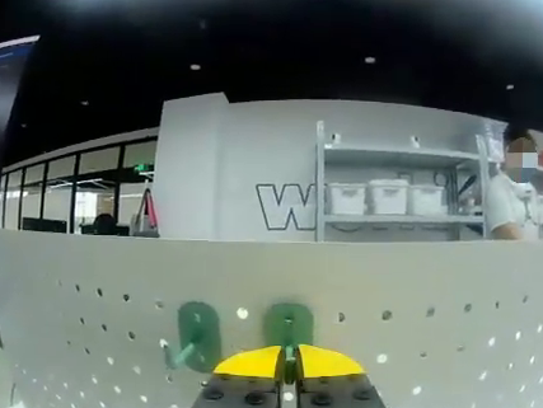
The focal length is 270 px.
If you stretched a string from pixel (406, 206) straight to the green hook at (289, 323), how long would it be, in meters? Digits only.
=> 2.09
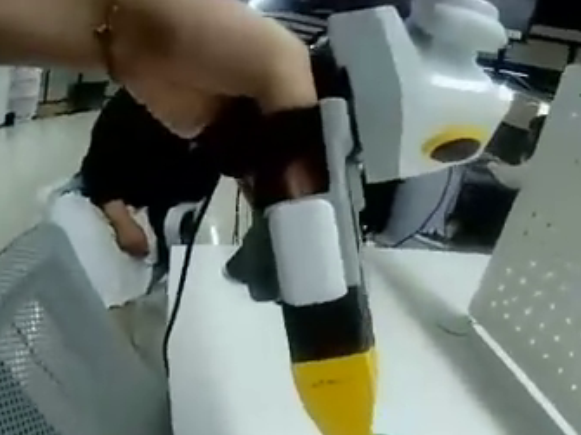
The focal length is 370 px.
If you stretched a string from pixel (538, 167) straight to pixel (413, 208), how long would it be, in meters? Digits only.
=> 2.08
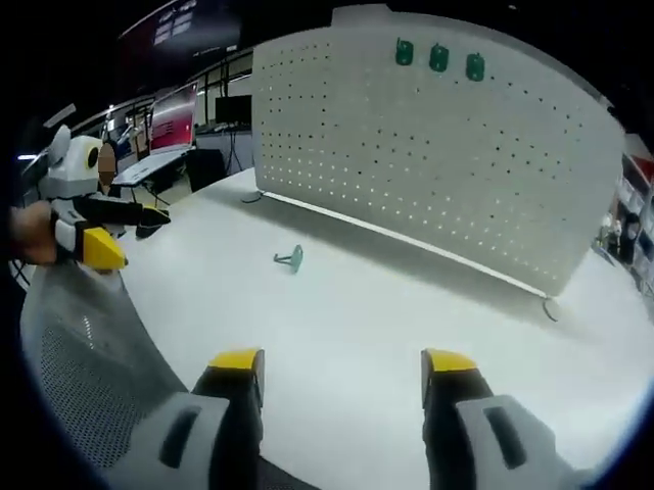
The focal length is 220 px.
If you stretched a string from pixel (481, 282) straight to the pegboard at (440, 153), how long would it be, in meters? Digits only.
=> 0.22
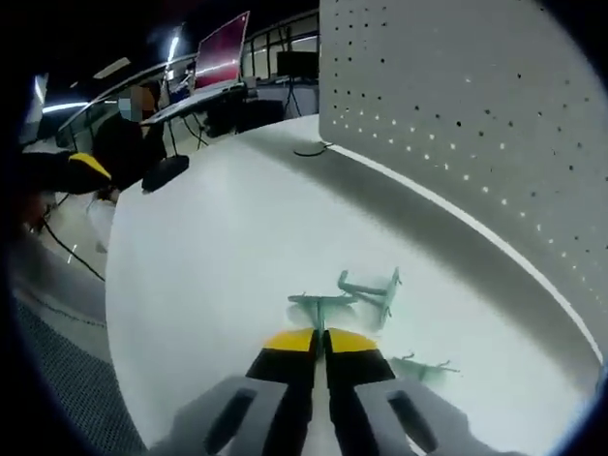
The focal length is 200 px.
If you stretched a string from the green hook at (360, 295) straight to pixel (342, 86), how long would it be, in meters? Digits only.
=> 0.27
